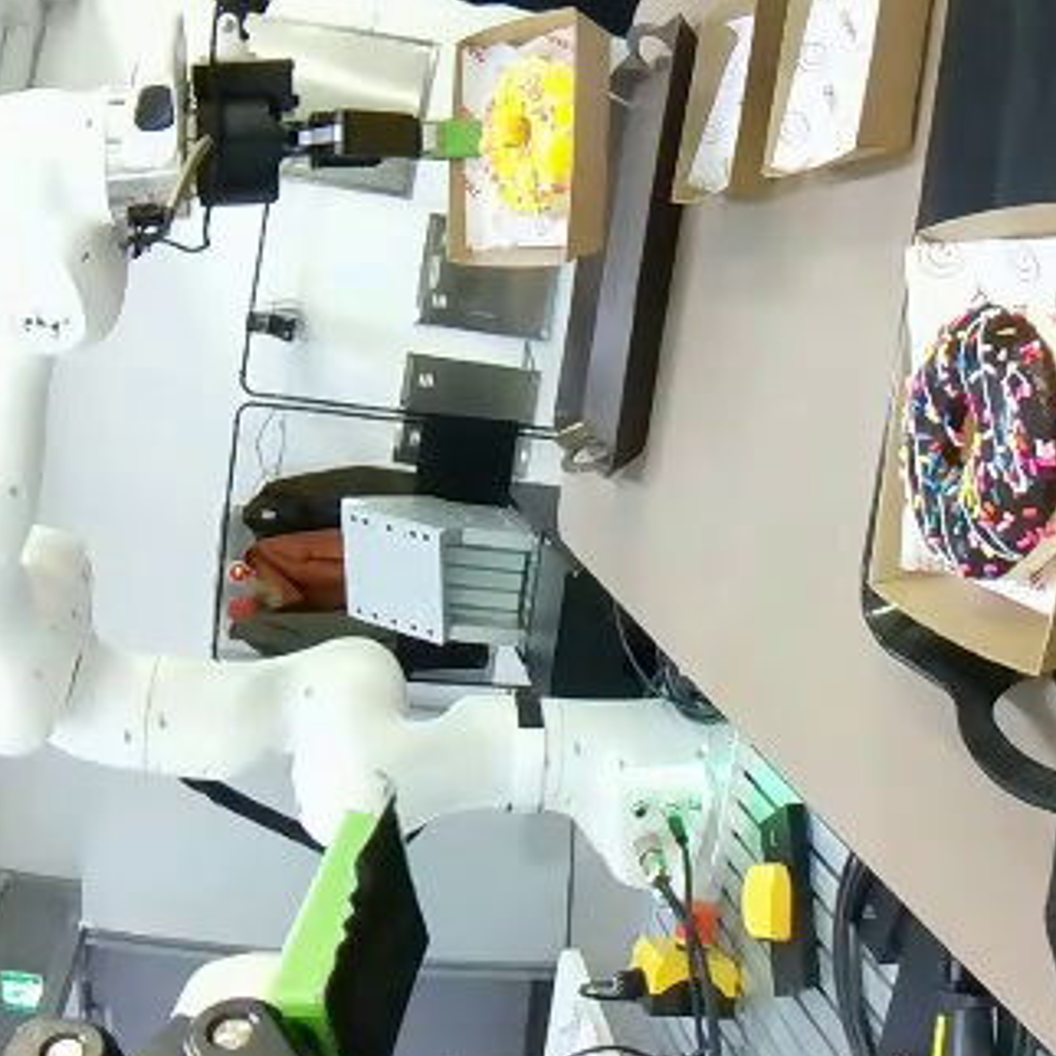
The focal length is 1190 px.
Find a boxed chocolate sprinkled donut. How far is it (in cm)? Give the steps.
Position in the image: (1034, 339)
Edges: (993, 657), (1047, 208)
Apparent size = √((1047 − 993)² + (657 − 208)²) = 452 px
Real size ≈ 15.0 cm
Distance = focal length × real size ÷ apparent size = 1190 × 15.0 ÷ 452 = 39.5 cm
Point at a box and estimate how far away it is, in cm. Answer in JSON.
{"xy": [1011, 634], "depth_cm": 38.0}
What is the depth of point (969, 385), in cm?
39.3
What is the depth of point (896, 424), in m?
0.46
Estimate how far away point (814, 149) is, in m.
0.63
